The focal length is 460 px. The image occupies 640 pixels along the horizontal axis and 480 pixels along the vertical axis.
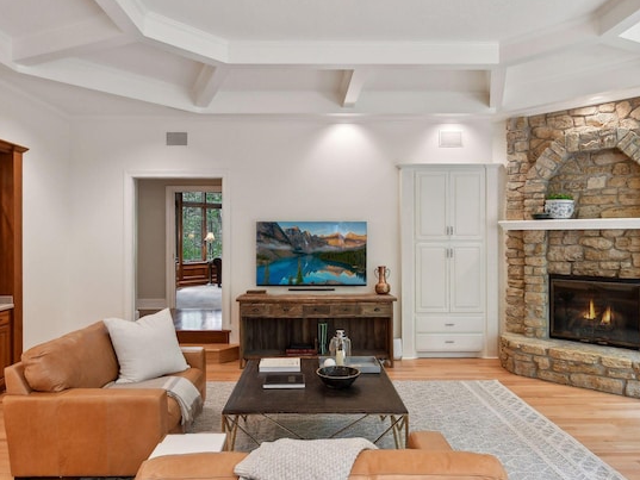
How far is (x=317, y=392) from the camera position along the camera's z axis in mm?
2940

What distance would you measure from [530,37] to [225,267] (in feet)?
12.7

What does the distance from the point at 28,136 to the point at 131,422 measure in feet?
11.4

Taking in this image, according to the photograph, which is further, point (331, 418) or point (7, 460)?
point (331, 418)

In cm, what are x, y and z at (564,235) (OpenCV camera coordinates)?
(265, -5, 514)

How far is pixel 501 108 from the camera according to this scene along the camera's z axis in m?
5.28

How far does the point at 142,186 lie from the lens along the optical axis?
7.91 metres

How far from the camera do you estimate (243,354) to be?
16.8 feet

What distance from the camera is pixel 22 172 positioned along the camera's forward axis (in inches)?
175

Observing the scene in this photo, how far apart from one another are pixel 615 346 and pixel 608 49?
2.86 m

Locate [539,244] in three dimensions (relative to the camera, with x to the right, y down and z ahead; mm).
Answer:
(2416, 53, 5198)

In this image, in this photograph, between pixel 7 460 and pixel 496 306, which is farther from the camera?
pixel 496 306

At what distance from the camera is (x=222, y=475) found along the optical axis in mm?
1293

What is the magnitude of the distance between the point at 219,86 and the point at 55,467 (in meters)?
3.63

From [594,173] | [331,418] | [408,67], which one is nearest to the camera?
[331,418]

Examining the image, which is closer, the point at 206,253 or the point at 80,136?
the point at 80,136

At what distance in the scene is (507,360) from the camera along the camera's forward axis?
5.09m

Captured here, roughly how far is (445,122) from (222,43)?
2.89 metres

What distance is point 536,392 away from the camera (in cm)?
437

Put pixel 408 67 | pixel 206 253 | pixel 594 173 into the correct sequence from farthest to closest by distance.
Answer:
pixel 206 253
pixel 594 173
pixel 408 67

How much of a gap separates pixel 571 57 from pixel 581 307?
2557 millimetres

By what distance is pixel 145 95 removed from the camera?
15.7ft

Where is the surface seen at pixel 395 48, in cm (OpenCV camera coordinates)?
(66, -169, 409)
